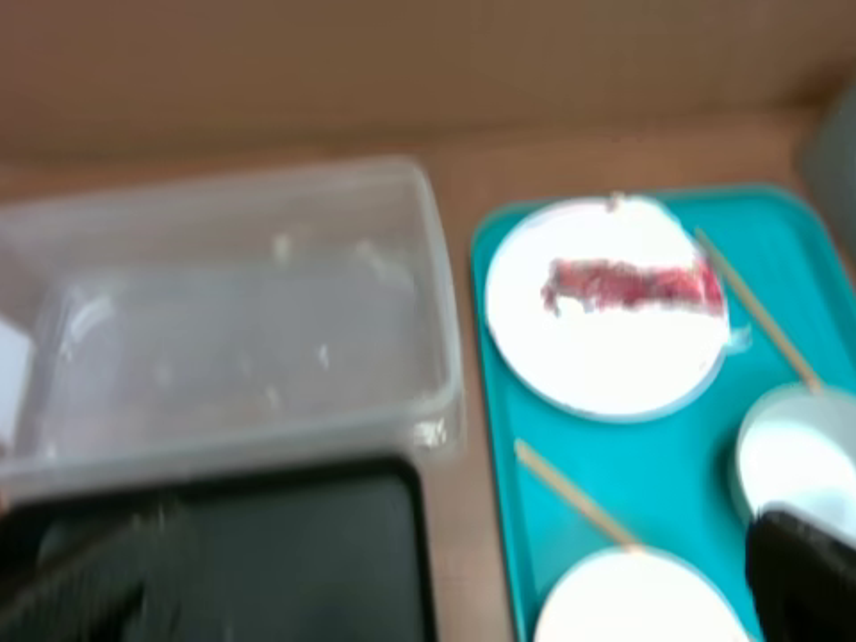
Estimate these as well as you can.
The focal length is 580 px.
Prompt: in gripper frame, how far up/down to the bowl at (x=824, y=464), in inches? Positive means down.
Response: 7.8

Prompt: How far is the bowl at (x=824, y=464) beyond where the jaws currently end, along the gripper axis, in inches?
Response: 9.9

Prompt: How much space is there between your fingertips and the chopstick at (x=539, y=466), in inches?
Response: 12.8

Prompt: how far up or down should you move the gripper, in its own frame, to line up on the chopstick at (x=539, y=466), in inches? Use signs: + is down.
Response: 7.8

